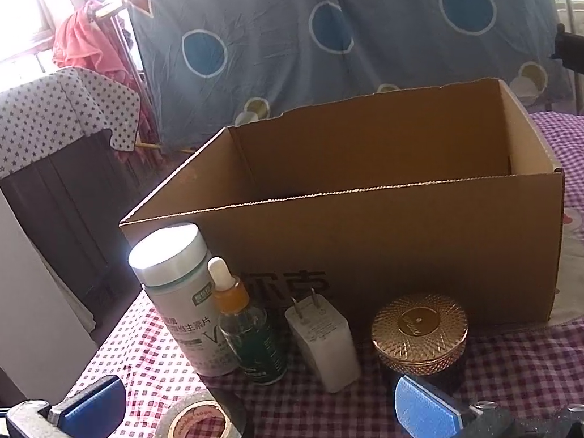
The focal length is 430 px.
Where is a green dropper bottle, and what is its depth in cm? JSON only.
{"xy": [248, 334], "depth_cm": 25.2}
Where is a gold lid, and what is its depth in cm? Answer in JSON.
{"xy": [421, 339], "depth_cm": 20.6}
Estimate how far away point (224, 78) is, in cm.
153.7
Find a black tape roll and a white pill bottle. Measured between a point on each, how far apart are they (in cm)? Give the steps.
Black tape roll: pixel (203, 436), depth ≈ 25.6 cm
White pill bottle: pixel (180, 300), depth ≈ 25.6 cm
Gap in the image plane ≈ 8.8 cm
Depth gap = 25.6 - 25.6 = 0.0 cm
Total distance = sqrt(gap in the image plane^2 + depth gap^2) = sqrt(8.8^2 + 0.0^2) = 8.8 cm
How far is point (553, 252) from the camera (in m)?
0.196
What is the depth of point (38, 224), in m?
1.032
